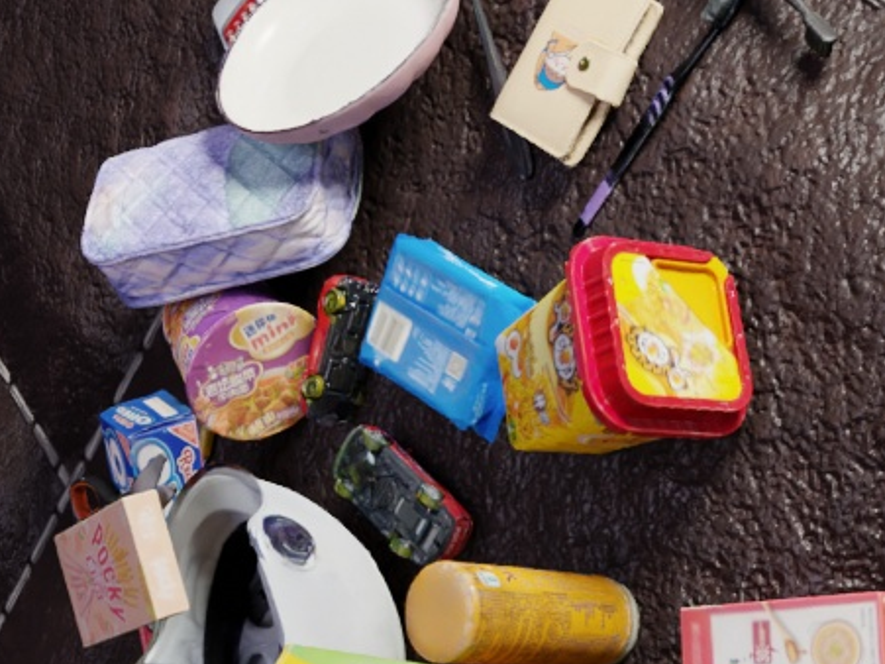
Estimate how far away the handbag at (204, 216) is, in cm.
129.0
